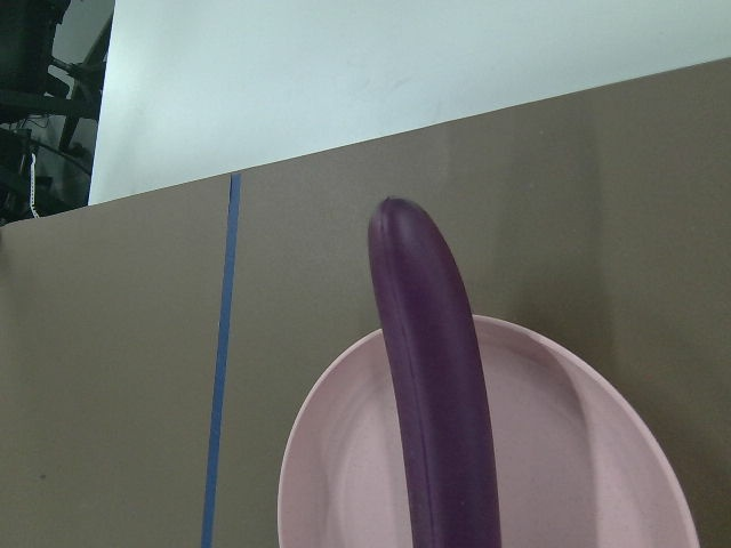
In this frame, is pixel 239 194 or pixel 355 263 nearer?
pixel 355 263

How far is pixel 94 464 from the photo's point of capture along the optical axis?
0.443 metres

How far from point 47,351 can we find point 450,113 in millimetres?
434

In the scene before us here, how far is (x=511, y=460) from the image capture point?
10.02 inches

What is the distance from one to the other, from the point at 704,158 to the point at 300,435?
24.2 centimetres

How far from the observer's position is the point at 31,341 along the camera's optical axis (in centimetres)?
53.0

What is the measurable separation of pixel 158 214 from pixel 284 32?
0.785ft

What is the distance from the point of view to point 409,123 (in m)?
0.438

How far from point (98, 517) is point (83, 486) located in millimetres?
33

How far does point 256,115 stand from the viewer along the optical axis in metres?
0.545

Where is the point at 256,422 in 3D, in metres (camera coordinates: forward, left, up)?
(0.353, 0.073, -0.098)

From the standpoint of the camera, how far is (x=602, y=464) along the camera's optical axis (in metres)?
0.231

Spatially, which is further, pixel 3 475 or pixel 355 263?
pixel 3 475

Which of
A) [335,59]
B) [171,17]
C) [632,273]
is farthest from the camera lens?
[171,17]

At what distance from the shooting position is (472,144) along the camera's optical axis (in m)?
0.297

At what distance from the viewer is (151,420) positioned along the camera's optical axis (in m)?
0.411

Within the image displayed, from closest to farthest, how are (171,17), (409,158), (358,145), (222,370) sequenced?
(409,158)
(358,145)
(222,370)
(171,17)

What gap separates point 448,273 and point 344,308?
4.91 inches

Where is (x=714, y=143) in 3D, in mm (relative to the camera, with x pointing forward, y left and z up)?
(233, -154, 59)

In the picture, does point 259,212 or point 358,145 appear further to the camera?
point 259,212

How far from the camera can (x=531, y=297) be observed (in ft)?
0.873

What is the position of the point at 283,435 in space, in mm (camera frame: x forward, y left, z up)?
(339, 52, -102)
